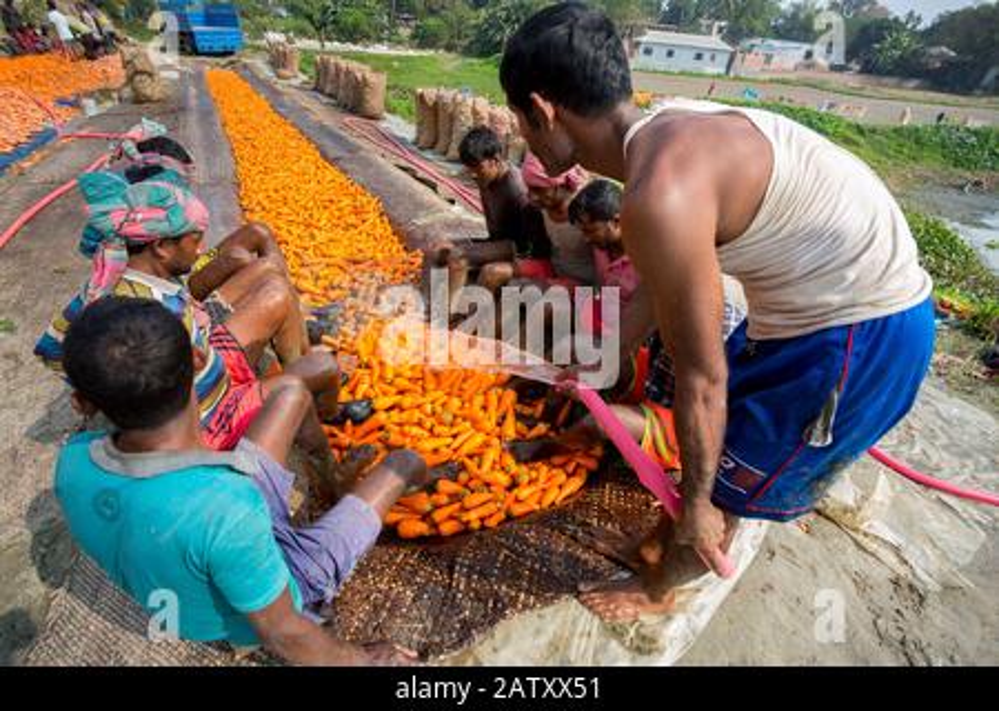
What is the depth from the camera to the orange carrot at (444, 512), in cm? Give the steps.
Edges: (431, 518), (460, 504)
True size parallel to the image plane ~ 16.0 cm
Apparent size = sqrt((460 - 431)**2 + (518 - 504)**2) = 32 px
Focal length ~ 580 px
Distance = focal length * true size / apparent size = 580 * 16.0 / 32 = 290.0 cm
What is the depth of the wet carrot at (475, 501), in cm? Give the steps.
Edges: (462, 504), (493, 494)
True size parallel to the image plane ~ 16.5 cm
Apparent size = sqrt((493 - 462)**2 + (504 - 494)**2) = 33 px
Distance = focal length * true size / apparent size = 580 * 16.5 / 33 = 290.0 cm
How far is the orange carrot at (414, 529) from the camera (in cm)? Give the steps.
Edges: (395, 529), (429, 526)
True size parallel to the image plane ~ 16.5 cm
Apparent size = sqrt((429 - 395)**2 + (529 - 526)**2) = 34 px
Distance = focal length * true size / apparent size = 580 * 16.5 / 34 = 281.5 cm
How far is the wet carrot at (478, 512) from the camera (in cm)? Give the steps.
Edges: (460, 519), (501, 503)
True size parallel to the image plane ~ 21.8 cm
Apparent size = sqrt((501 - 460)**2 + (519 - 503)**2) = 44 px
Distance = focal length * true size / apparent size = 580 * 21.8 / 44 = 287.4 cm
